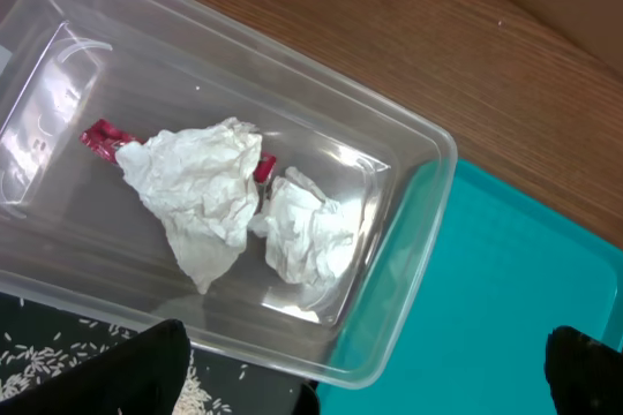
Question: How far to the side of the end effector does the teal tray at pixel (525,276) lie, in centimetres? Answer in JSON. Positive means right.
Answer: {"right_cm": 16.8}

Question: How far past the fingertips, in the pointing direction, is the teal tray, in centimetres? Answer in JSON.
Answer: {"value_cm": 25.7}

